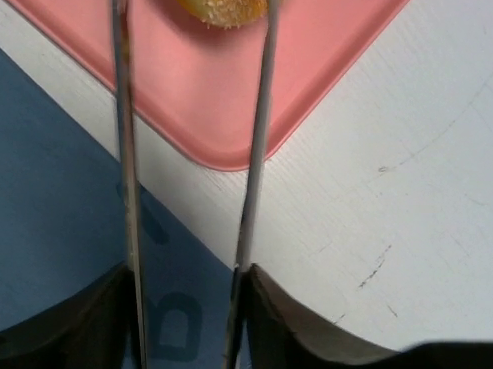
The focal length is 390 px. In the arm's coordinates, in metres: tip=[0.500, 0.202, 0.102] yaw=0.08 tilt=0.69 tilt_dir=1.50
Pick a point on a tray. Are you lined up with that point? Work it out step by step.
Tray: at (197, 70)
Spot straight below the gripper: (178, 229)
Error right in the picture ~ 0.011 m
Error up in the picture ~ 0.084 m
Picture right, in the arm's axes = (cos(yaw), sin(yaw)) = (cos(0.08), sin(0.08)) = (0.997, 0.080)
Picture up, in the arm's axes = (-sin(yaw), cos(yaw)) = (-0.080, 0.997)
Move = error right * picture right + error up * picture up = 0.011 * (0.997, 0.080) + 0.084 * (-0.080, 0.997) = (0.004, 0.085) m
New position = tip + move = (0.500, 0.202) + (0.004, 0.085) = (0.504, 0.287) m
Distance to move = sqrt(0.004**2 + 0.085**2) = 0.085 m
Lined up (within 0.02 m)? 0.085 >= 0.02, so no
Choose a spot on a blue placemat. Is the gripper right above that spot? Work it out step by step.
Blue placemat: at (1, 190)
Spot straight below the gripper: (178, 229)
Error right in the picture ~ -0.094 m
Error up in the picture ~ 0.023 m
Picture right, in the arm's axes = (cos(yaw), sin(yaw)) = (cos(0.08), sin(0.08)) = (0.997, 0.080)
Picture up, in the arm's axes = (-sin(yaw), cos(yaw)) = (-0.080, 0.997)
Move = error right * picture right + error up * picture up = -0.094 * (0.997, 0.080) + 0.023 * (-0.080, 0.997) = (-0.096, 0.015) m
New position = tip + move = (0.500, 0.202) + (-0.096, 0.015) = (0.404, 0.217) m
Distance to move = sqrt((-0.096)**2 + 0.015**2) = 0.097 m
Lined up (within 0.02 m)? 0.097 >= 0.02, so no
